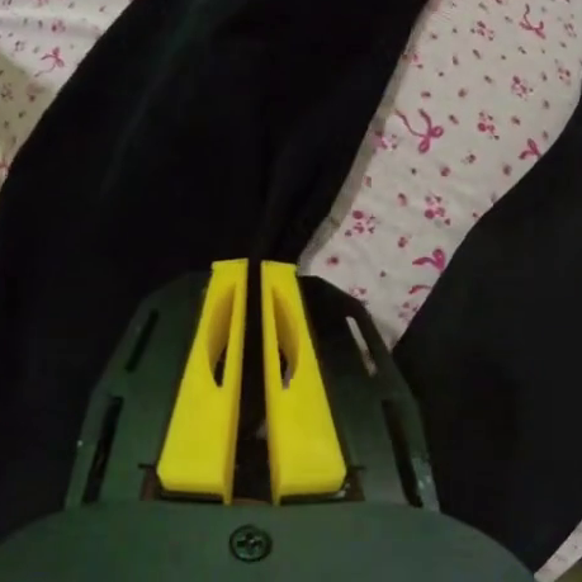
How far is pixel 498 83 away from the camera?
208 mm

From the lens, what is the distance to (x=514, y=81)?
8.18 inches

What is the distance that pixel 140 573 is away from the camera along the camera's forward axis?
4.1 centimetres

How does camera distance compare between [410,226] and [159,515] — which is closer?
[159,515]

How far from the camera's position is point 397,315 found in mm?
216

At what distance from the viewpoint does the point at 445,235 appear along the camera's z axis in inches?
8.41

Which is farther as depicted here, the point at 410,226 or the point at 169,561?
the point at 410,226

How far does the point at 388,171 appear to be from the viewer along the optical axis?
0.213 metres

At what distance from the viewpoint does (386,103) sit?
21.2cm

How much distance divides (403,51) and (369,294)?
0.173m

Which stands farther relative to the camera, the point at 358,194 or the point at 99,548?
the point at 358,194

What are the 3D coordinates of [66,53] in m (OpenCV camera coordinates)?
(-0.184, -0.197, 0.216)

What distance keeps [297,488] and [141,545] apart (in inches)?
1.20

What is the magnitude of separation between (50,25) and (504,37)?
386mm

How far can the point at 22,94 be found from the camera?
219 millimetres

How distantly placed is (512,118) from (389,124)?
0.096 meters

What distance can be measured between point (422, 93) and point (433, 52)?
0.122 ft

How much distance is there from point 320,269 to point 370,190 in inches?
2.30

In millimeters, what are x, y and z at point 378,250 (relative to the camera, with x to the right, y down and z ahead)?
(54, -24, 214)

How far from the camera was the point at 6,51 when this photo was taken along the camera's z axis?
0.710 feet

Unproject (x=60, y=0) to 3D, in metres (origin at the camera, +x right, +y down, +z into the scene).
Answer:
(-0.208, -0.267, 0.213)
